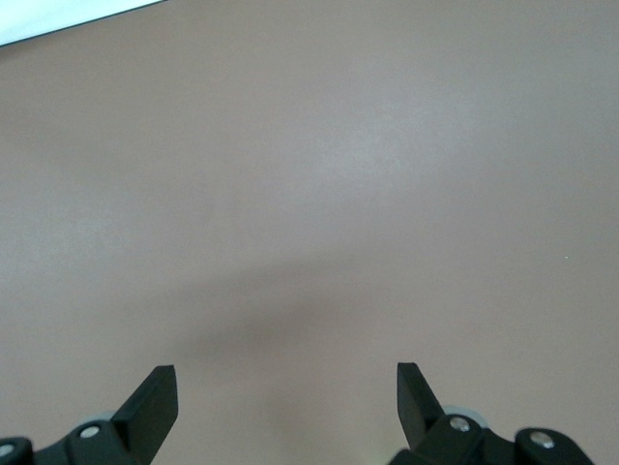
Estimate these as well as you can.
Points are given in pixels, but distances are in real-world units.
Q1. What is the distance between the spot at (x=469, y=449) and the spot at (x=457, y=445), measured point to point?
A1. 0.3 centimetres

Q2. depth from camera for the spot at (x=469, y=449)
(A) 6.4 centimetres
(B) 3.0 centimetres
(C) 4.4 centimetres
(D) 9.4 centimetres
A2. D

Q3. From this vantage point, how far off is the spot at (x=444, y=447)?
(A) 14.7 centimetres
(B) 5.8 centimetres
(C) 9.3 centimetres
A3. C

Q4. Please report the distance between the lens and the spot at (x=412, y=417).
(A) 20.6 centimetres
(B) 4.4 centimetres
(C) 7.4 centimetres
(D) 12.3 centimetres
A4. D

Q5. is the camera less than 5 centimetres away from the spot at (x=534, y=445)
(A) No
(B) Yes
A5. A

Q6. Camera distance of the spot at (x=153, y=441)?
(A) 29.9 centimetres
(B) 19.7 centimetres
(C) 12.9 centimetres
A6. C

